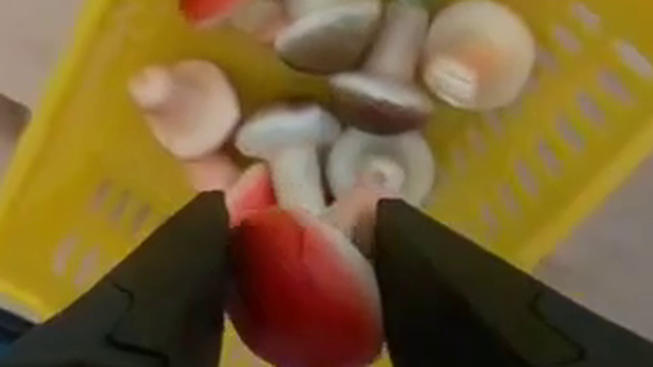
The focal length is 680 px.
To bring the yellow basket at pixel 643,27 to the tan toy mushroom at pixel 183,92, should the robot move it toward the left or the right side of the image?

left

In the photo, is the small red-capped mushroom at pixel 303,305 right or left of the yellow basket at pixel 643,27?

left

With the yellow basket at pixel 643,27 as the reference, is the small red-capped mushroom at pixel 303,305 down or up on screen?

down

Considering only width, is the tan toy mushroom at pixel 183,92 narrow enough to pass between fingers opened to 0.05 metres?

yes

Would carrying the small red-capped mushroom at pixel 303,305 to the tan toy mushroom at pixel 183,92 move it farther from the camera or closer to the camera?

farther

